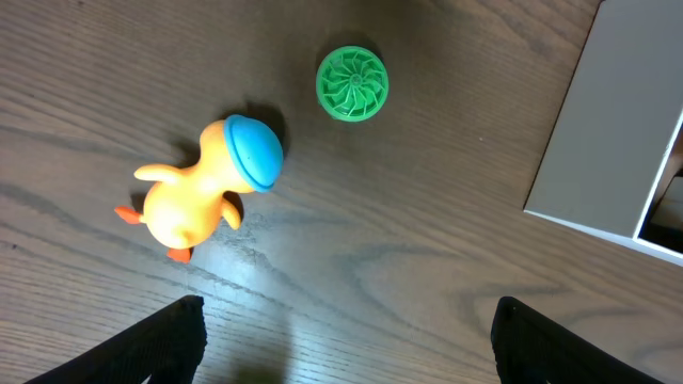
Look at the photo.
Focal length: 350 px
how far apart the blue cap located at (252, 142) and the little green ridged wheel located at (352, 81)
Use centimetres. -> 8.1 cm
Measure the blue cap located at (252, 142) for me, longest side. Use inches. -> 1.9 in
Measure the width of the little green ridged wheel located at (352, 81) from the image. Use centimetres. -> 4.9 cm
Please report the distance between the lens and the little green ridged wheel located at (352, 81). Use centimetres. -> 23.8 cm
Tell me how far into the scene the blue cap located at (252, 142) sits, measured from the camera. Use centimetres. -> 21.6 cm
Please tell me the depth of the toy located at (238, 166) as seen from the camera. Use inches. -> 8.4 in
